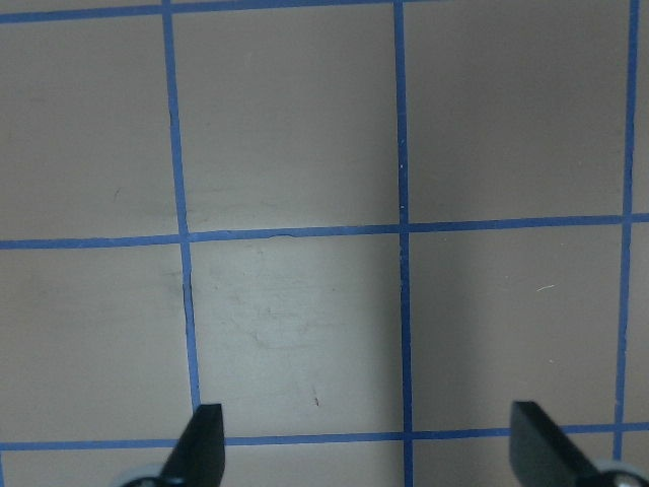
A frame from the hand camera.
### the surface at column 519, row 420 further than 9 centimeters from cam
[A] No [B] Yes
[B] Yes

### Quick one: depth of the surface at column 373, row 471?
[A] 91.9 centimeters [B] 54.5 centimeters [C] 154.8 centimeters [D] 32.3 centimeters
[B] 54.5 centimeters

### Where along the depth axis is the surface at column 116, row 344, counting from the camera?
[A] 53.1 centimeters [B] 106.4 centimeters [C] 26.5 centimeters [D] 213.5 centimeters
[A] 53.1 centimeters

### Give me the depth of the surface at column 566, row 431.
[A] 53.6 centimeters [B] 107.6 centimeters
[A] 53.6 centimeters

